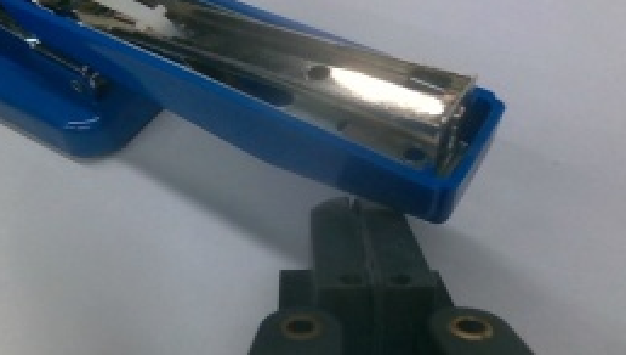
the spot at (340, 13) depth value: 6.6 in.
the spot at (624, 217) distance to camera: 4.9 in.
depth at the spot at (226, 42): 4.3 in.
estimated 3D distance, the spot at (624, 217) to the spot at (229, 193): 3.7 in.
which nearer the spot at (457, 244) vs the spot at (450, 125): The spot at (450, 125).
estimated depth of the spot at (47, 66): 5.2 in.
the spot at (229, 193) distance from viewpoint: 5.1 in.
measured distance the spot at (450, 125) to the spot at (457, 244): 1.6 in.
